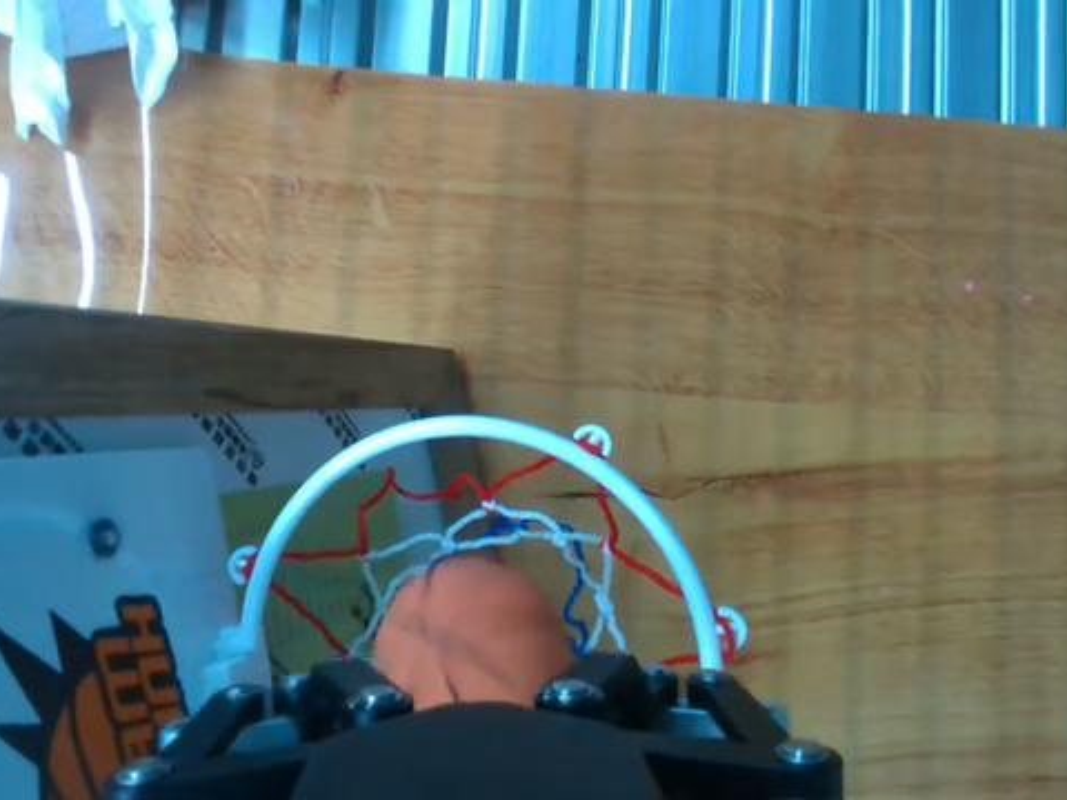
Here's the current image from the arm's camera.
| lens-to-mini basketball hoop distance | 282 mm |
